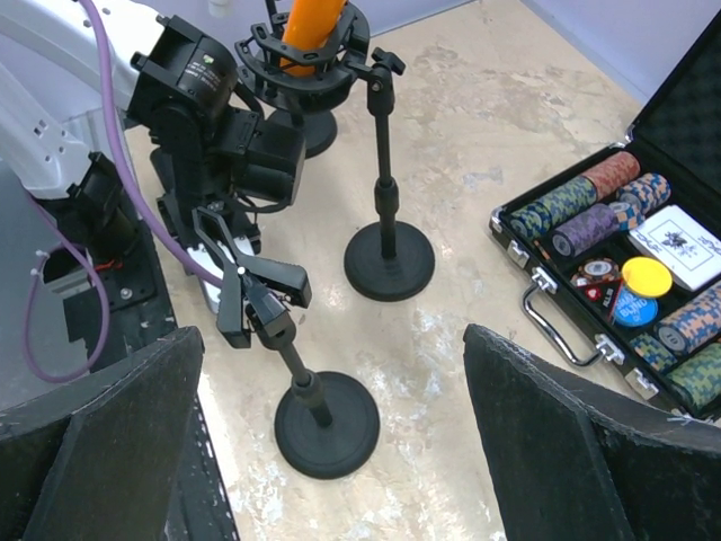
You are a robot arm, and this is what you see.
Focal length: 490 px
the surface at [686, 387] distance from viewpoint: 469mm
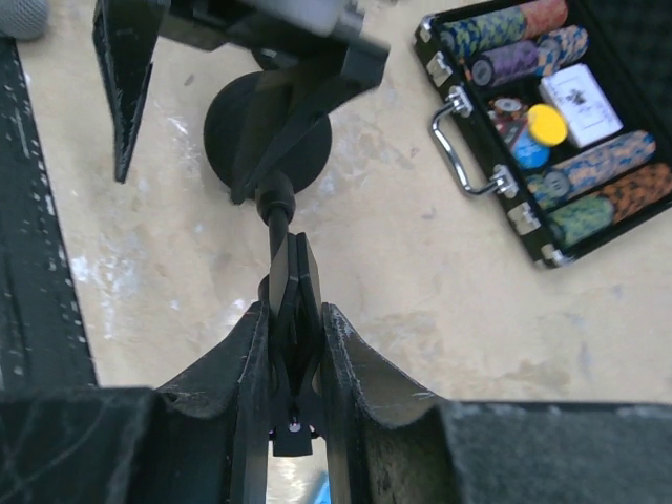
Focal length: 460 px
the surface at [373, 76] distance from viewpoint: 200mm
